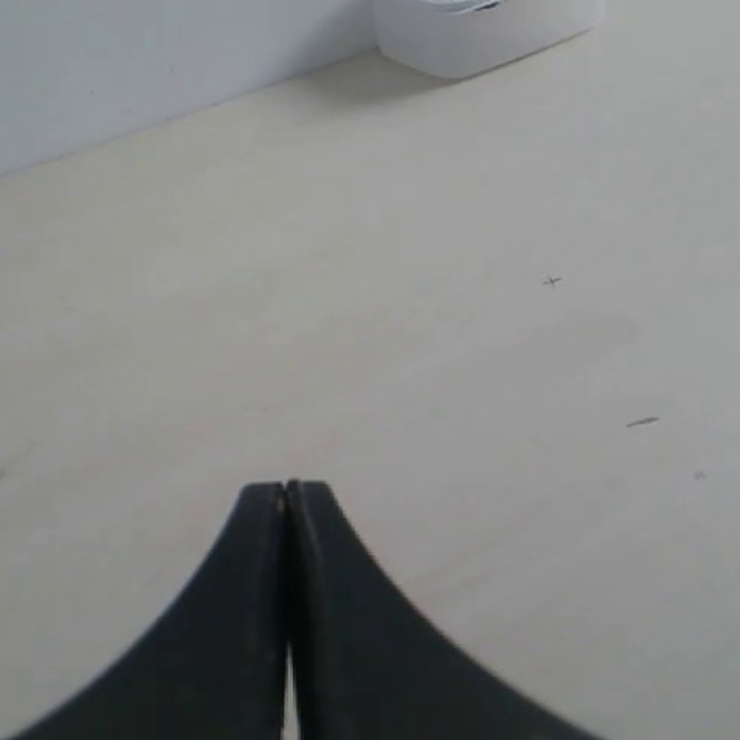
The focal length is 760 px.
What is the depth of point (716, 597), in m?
0.261
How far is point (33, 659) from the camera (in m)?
0.287
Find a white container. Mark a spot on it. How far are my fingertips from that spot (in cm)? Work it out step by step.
Where the fingertips would meet: at (288, 538), depth: about 12.0 cm
White container: at (481, 26), depth: about 60.5 cm
Ahead = object depth - fingertip depth = 60.5 - 12.0 = 48.5 cm
Right of the fingertips: about 16.0 cm
Down from the fingertips: about -27.6 cm
Straight-line distance = sqrt(ahead^2 + right^2 + down^2) = sqrt(48.5^2 + 16.0^2 + (-27.6)^2) = 58.1 cm
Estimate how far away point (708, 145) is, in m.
0.488
